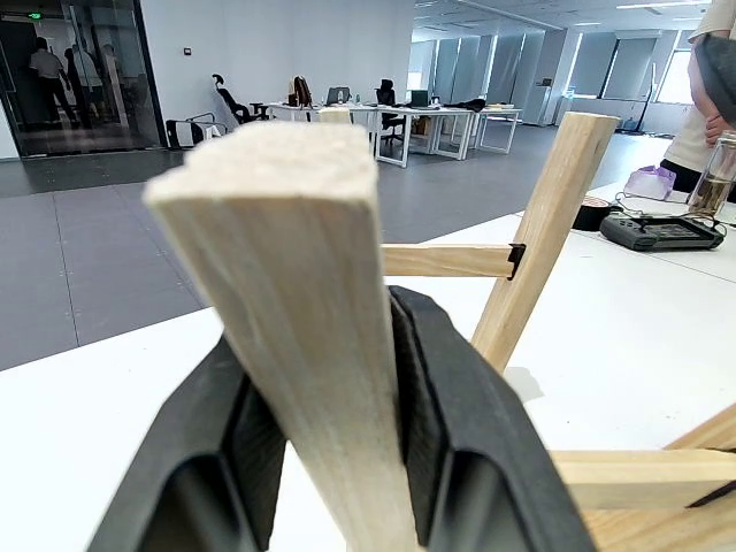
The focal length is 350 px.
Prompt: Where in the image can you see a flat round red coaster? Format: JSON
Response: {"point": null}

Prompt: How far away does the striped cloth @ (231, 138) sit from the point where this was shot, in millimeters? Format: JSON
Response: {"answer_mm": null}

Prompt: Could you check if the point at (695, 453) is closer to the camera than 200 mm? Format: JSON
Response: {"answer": true}

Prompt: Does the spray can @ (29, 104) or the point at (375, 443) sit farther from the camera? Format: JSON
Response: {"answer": null}

